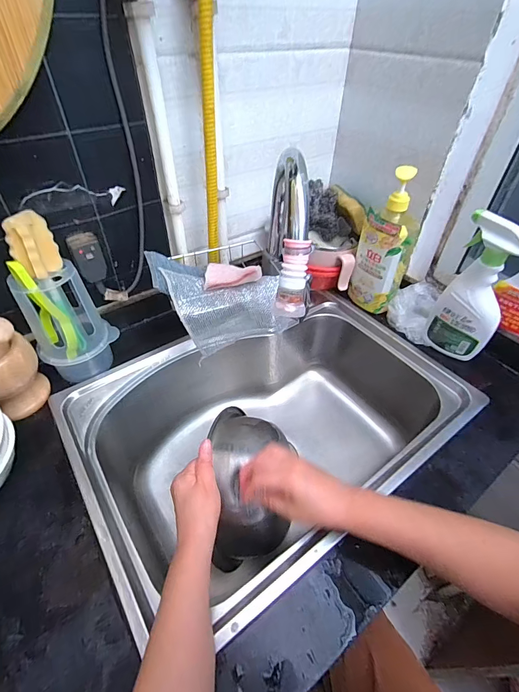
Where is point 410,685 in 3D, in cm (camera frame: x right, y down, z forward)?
(18.9, 42.6, 42.9)

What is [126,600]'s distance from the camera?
1.188ft

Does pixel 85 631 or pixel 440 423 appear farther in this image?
pixel 440 423

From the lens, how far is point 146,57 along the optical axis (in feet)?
1.44

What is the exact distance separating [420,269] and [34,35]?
0.74 m

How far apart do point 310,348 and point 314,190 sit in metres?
0.33

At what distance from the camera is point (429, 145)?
596mm

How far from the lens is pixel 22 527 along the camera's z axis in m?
0.42

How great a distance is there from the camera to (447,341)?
0.62 meters

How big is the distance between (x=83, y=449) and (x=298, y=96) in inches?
27.39

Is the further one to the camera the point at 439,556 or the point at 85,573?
the point at 85,573

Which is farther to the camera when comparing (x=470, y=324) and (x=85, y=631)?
(x=470, y=324)

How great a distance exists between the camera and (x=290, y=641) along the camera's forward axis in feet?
1.13

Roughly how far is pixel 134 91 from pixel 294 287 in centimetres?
36.7

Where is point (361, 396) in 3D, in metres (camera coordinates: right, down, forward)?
(0.222, 0.109, 0.744)

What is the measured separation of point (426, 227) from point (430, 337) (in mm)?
222

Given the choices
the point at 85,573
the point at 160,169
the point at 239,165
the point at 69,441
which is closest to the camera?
the point at 85,573

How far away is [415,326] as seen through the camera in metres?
0.67

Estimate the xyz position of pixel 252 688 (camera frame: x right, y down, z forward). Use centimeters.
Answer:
(-0.6, 32.2, 32.1)

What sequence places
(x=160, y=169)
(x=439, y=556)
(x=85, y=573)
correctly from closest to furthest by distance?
(x=439, y=556)
(x=85, y=573)
(x=160, y=169)

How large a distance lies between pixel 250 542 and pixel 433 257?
0.69 meters

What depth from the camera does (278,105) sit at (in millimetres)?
612

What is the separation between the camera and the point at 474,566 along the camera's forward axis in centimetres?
32.0
